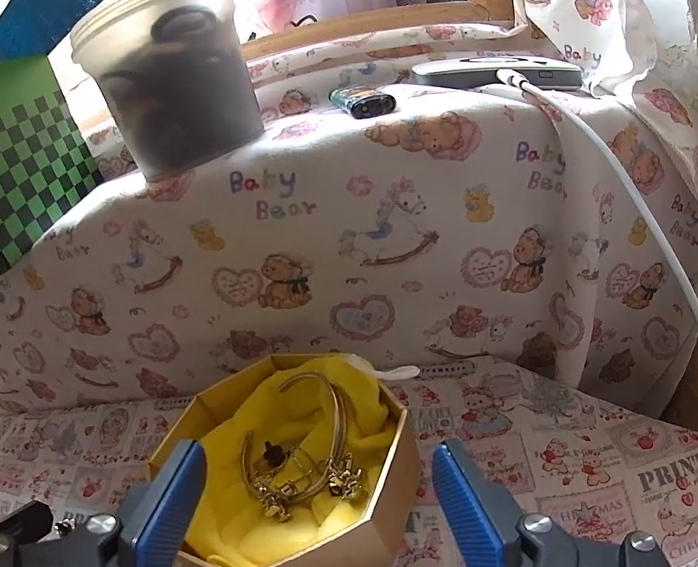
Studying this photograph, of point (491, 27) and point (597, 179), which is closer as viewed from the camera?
point (597, 179)

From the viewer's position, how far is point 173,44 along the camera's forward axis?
15.2cm

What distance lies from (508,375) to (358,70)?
21.8cm

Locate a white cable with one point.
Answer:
[682, 275]

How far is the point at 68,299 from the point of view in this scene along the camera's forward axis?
205mm

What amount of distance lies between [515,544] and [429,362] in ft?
0.581

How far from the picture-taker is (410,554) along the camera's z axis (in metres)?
0.133

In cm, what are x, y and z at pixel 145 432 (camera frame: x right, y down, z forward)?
(-13.8, 9.8, 22.7)

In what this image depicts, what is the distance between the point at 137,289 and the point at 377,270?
13.8cm

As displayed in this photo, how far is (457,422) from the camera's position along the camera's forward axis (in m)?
0.197

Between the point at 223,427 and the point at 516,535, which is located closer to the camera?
the point at 516,535

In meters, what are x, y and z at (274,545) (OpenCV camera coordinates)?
(-0.027, 0.097, 0.121)

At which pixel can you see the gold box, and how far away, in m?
(343, 551), 0.112 m

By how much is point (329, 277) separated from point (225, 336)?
0.245ft

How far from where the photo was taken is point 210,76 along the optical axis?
0.560 feet

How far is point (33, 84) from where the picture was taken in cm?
18.8

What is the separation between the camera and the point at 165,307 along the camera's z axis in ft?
0.699

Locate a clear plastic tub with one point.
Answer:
[176,77]

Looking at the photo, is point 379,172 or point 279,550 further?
point 379,172

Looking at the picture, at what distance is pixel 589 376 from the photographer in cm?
24.3
